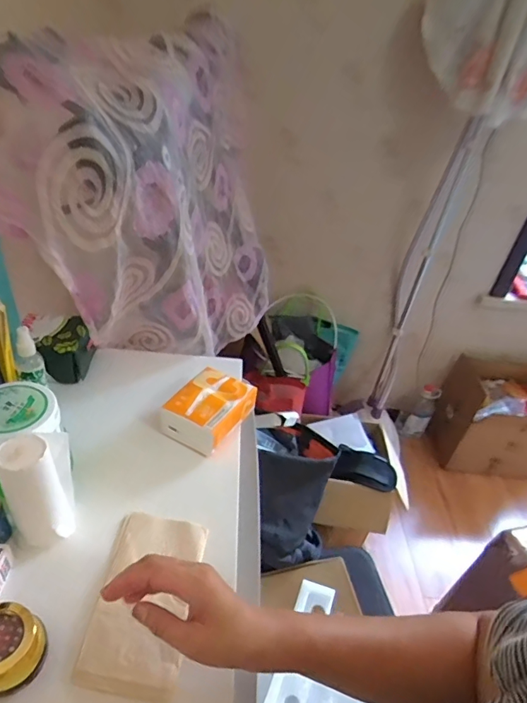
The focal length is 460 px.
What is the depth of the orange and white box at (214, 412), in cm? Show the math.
Opposite edges: (242, 379), (179, 442)
Physical size ~ 12.8 cm
Size in the image = sqrt((242 - 179)**2 + (442 - 379)**2) = 89 px
Distance = focal length * physical size / size in the image = 460 * 12.8 / 89 = 66.2 cm
